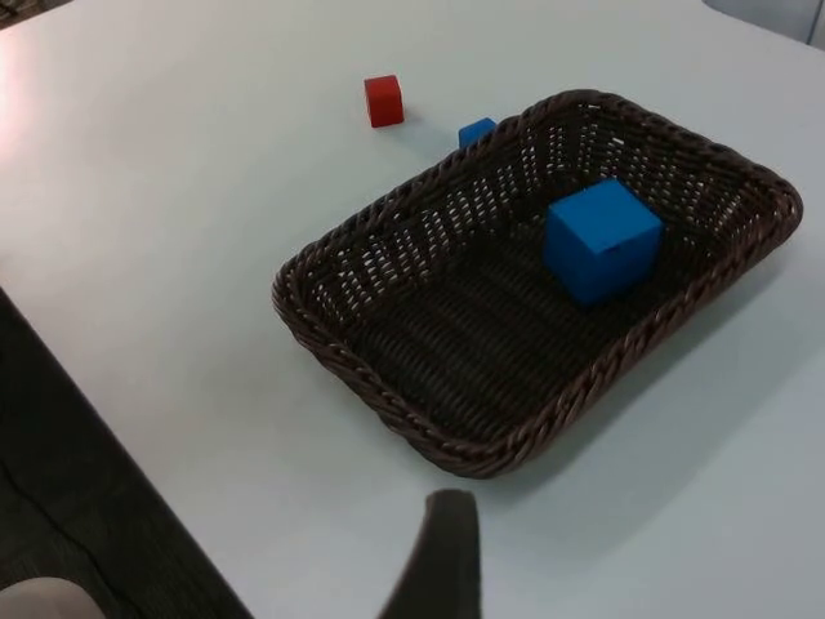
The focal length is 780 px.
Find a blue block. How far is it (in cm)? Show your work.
Pixel: (602, 235)
Edge pixels: (548, 267), (653, 214)
Span in pixels = √((653 − 548)² + (267 − 214)²) = 118 px
Real span ≈ 7.4 cm
Depth = focal length × real span / span in pixels = 780 × 7.4 / 118 = 48.9 cm
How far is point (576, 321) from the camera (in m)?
0.506
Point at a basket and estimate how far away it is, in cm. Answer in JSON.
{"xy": [428, 302], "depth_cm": 52.7}
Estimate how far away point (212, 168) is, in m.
0.658
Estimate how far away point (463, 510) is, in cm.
10.8
